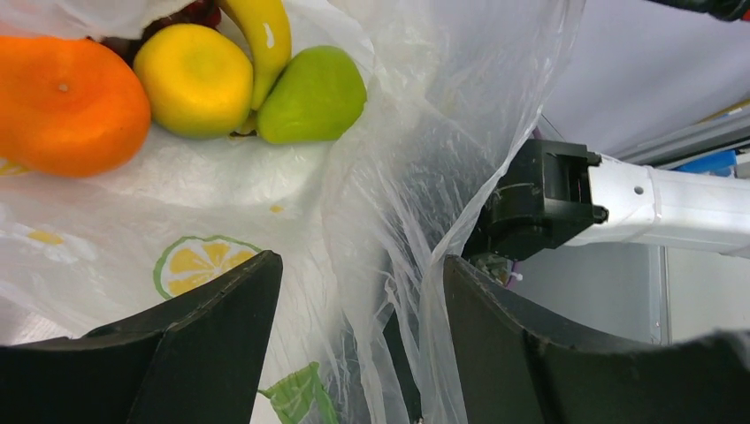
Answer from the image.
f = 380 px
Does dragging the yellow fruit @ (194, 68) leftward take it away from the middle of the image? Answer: yes
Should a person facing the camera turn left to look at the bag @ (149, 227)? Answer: no
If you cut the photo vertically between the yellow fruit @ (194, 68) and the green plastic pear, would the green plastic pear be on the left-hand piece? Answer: no
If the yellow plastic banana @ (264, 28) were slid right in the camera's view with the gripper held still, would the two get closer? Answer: yes
